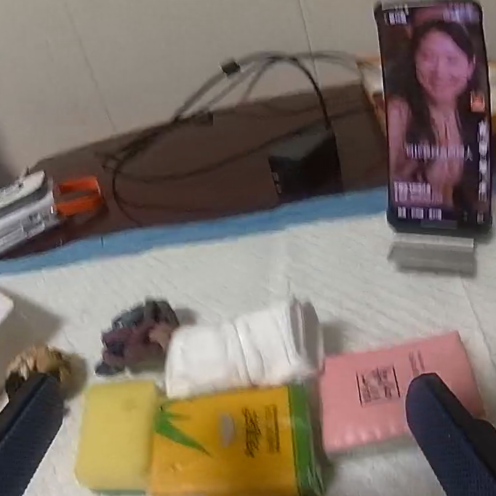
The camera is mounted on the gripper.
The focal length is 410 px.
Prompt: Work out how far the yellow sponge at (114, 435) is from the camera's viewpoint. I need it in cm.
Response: 18.0 cm

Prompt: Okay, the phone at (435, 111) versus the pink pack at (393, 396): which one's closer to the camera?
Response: the pink pack

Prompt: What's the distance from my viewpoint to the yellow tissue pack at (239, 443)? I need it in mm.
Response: 163 mm

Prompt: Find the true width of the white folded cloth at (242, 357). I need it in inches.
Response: 1.3 in

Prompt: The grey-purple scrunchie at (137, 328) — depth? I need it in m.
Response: 0.237 m

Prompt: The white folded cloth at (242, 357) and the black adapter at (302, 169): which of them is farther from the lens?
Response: the black adapter

